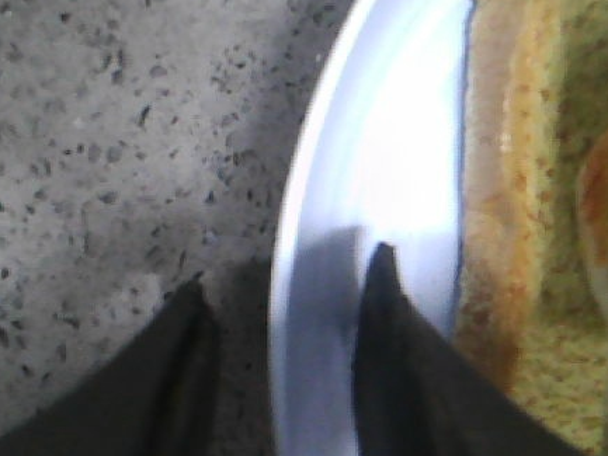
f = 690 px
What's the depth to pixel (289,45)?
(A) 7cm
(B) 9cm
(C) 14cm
C

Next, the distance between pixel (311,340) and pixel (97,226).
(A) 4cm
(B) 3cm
A

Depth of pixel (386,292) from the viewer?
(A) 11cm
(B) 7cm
A

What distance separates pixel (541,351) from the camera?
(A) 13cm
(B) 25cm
A

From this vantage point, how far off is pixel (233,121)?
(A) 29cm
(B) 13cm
B

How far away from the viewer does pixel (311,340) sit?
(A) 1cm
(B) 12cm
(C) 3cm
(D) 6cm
B

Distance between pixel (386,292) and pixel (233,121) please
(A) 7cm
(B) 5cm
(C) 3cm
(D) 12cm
B

